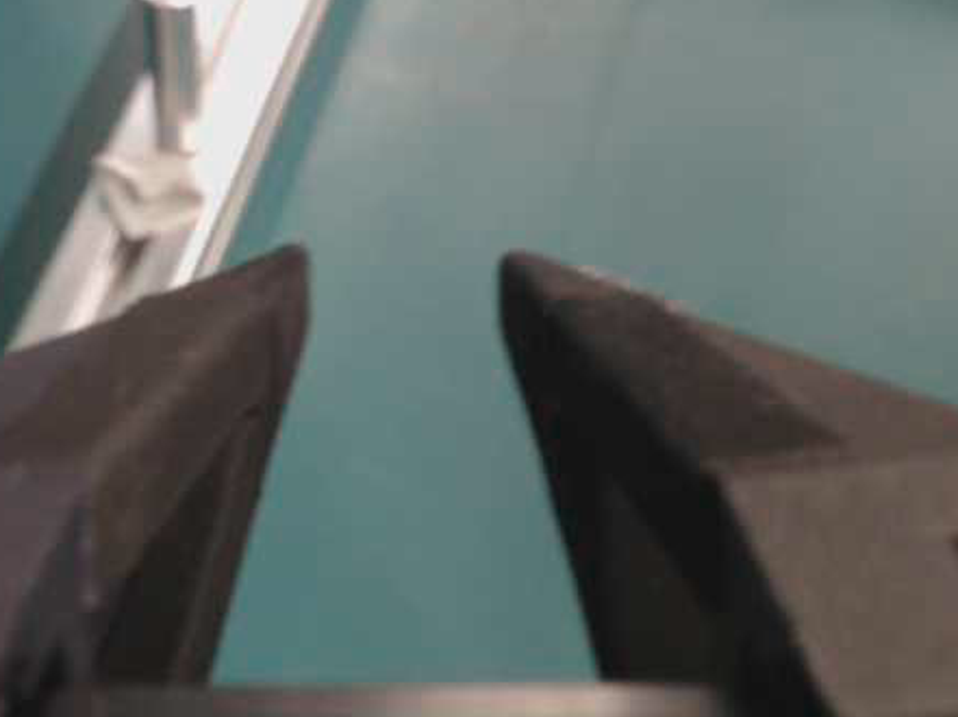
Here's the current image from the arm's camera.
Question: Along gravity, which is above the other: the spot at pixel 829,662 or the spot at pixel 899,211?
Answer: The spot at pixel 829,662.

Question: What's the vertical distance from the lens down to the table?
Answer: 12.0 inches.

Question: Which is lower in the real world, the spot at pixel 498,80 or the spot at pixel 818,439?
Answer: The spot at pixel 498,80.

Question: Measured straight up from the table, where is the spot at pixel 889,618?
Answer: 9.7 inches.

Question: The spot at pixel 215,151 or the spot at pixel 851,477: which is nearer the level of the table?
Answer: The spot at pixel 215,151.

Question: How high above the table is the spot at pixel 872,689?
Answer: 9.8 inches.

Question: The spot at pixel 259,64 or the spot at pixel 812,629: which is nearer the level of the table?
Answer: The spot at pixel 259,64.

